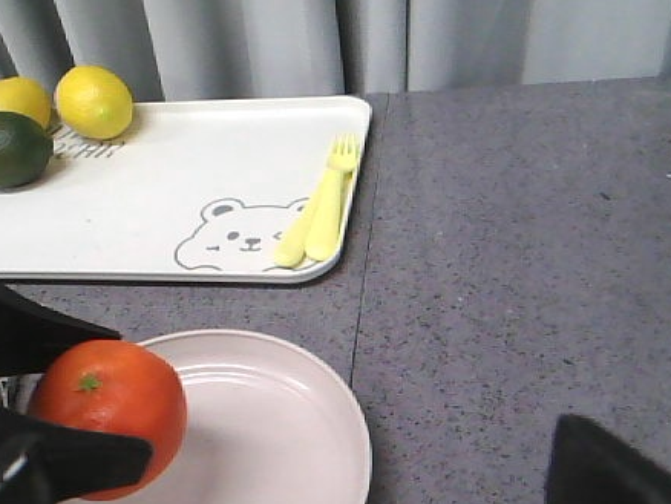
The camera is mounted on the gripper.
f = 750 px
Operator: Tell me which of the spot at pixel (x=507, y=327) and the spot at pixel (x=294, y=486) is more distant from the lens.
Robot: The spot at pixel (x=507, y=327)
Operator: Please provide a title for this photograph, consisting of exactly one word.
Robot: Grasping
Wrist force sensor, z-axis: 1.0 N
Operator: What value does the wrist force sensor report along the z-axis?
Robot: 1.0 N
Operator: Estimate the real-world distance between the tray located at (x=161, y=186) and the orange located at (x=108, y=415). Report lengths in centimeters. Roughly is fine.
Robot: 35 cm
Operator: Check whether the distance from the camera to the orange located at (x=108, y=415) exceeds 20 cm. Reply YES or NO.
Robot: YES
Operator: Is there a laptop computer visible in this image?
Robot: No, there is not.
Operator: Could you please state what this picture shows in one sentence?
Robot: A black gripper holds a round orange-red object with a green spot over a pale plate, with a white tray holding yellow utensils and fruit-like objects behind it on a speckled grey surface.
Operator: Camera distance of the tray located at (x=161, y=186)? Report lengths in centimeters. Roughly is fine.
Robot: 64 cm
